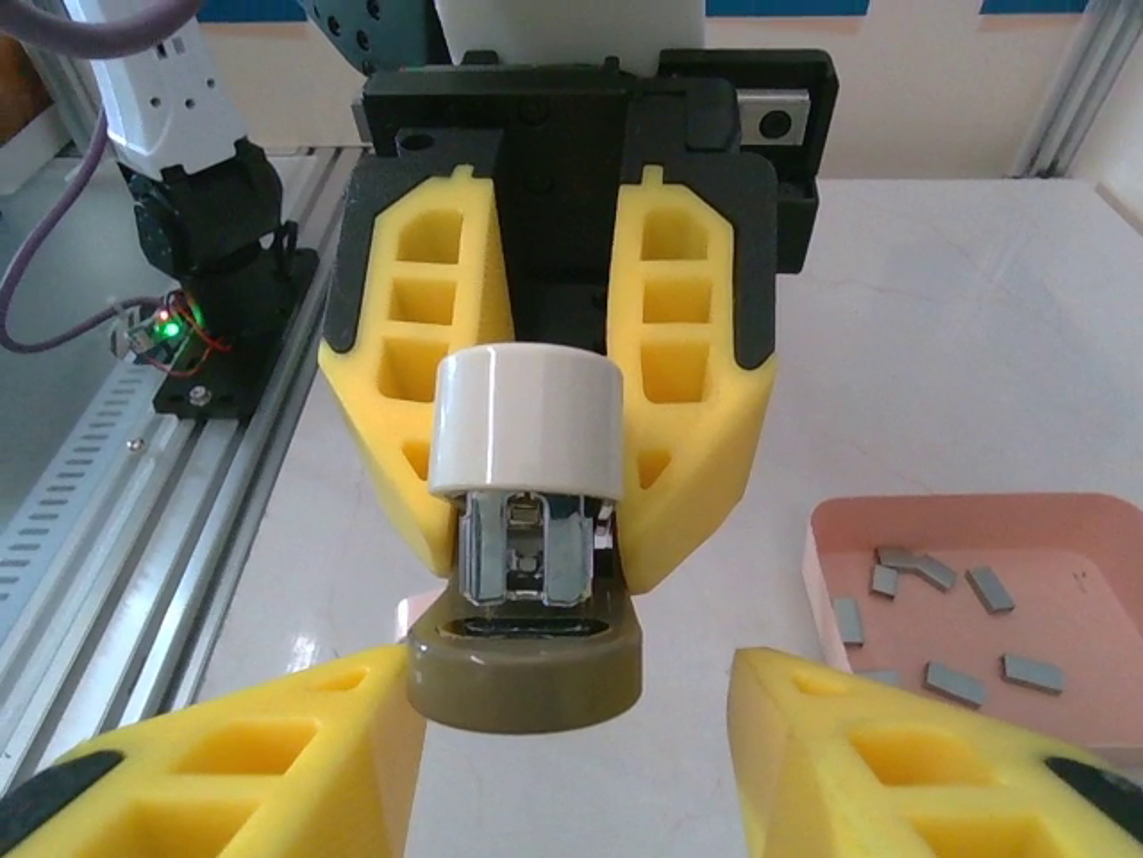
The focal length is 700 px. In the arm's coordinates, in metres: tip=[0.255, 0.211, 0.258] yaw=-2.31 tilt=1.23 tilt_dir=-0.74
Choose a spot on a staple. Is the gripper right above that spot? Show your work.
Staple: pixel (986, 585)
Where the gripper would land: (578, 680)
Gap right in the image ~ 0.224 m
Gap up in the image ~ 0.161 m
Image right, in the arm's axes = (cos(yaw), sin(yaw)) = (cos(-2.31), sin(-2.31)) = (-0.674, -0.739)
Image up, in the arm's axes = (-sin(yaw), cos(yaw)) = (0.739, -0.674)
Move = gap right * image right + gap up * image up = 0.224 * (-0.674, -0.739) + 0.161 * (0.739, -0.674) = (-0.032, -0.274) m
New position = tip + move = (0.255, 0.211) + (-0.032, -0.274) = (0.223, -0.063) m
Distance to move = sqrt((-0.032)**2 + (-0.274)**2) = 0.276 m
Lined up (within 0.02 m)? 0.276 >= 0.02, so no
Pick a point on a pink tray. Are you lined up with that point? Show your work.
Pink tray: pixel (1065, 553)
Where the gripper would land: (578, 680)
Gap right in the image ~ 0.281 m
Gap up in the image ~ 0.186 m
Image right, in the arm's axes = (cos(yaw), sin(yaw)) = (cos(-2.31), sin(-2.31)) = (-0.674, -0.739)
Image up, in the arm's axes = (-sin(yaw), cos(yaw)) = (0.739, -0.674)
Move = gap right * image right + gap up * image up = 0.281 * (-0.674, -0.739) + 0.186 * (0.739, -0.674) = (-0.052, -0.333) m
New position = tip + move = (0.255, 0.211) + (-0.052, -0.333) = (0.203, -0.122) m
Distance to move = sqrt((-0.052)**2 + (-0.333)**2) = 0.337 m
Lined up (within 0.02 m)? 0.337 >= 0.02, so no
